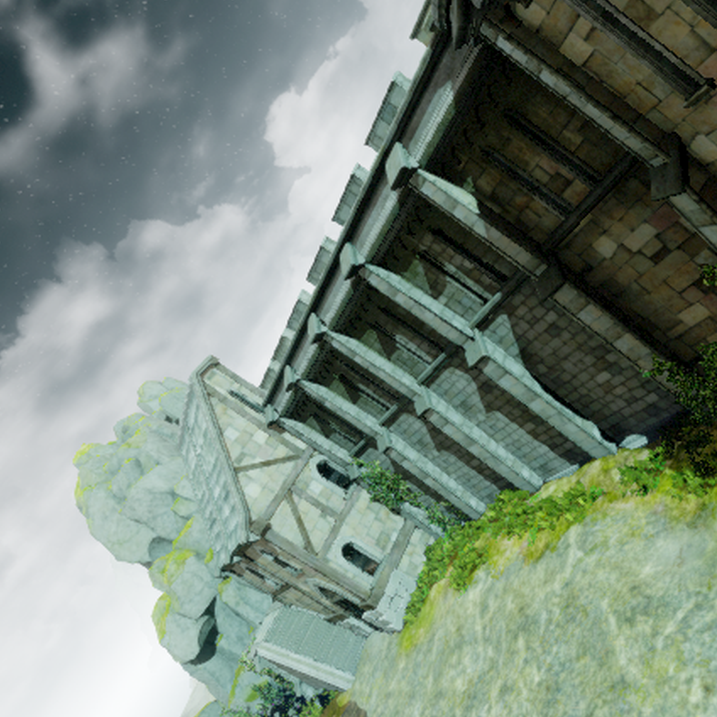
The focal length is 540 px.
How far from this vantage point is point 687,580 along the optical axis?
10.1 metres

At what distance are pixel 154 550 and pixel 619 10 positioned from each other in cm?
3978

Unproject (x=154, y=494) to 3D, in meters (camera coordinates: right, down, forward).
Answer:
(-13.19, 8.97, 37.42)

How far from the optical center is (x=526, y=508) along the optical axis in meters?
17.2

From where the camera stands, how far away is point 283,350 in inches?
1105

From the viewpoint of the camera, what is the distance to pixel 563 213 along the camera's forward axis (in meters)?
12.0

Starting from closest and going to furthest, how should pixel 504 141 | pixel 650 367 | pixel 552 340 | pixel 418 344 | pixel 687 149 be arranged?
1. pixel 687 149
2. pixel 504 141
3. pixel 650 367
4. pixel 552 340
5. pixel 418 344

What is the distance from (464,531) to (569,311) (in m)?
11.8

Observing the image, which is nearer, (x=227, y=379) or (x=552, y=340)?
(x=552, y=340)

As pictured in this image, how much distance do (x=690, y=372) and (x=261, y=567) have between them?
21.0 meters

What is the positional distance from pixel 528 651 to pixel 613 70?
1280cm

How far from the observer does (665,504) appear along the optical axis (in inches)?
478

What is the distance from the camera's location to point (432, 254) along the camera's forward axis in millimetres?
14628

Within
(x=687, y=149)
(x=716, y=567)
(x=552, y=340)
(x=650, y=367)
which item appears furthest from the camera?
(x=552, y=340)

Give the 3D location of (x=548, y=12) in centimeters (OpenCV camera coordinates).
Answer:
(285, -517, 782)

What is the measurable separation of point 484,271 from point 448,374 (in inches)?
177

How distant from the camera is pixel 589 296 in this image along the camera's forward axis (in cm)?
1228

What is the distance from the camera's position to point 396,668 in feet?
68.1

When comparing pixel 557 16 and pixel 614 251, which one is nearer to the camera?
pixel 557 16

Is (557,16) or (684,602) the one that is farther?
(684,602)

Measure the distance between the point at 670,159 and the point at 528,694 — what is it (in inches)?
460

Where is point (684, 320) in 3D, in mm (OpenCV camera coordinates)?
(7622, -891, 11862)

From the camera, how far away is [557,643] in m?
12.2
